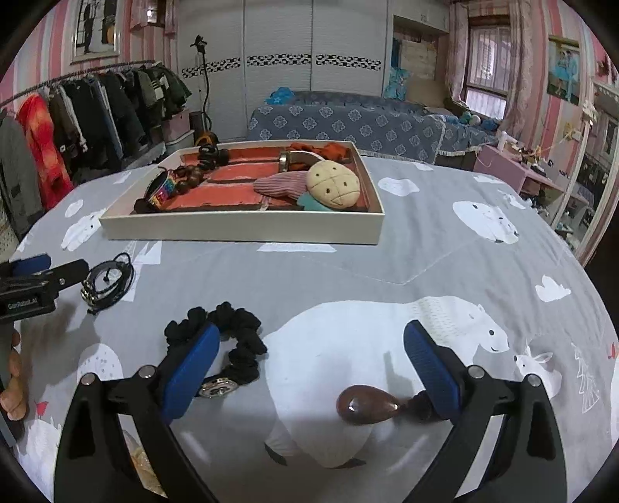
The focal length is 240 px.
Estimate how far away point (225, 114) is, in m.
2.858
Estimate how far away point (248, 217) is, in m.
0.202
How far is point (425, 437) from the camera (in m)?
0.093
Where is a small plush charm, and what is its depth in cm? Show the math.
Pixel: (332, 184)
Edge pixels: (307, 172), (358, 197)
Size in the image = √((358 - 307)² + (197 - 172)²) = 57 px
Actual size ≈ 6.1 cm
Depth = focal length × actual size / size in the image = 240 × 6.1 / 57 = 25.7 cm
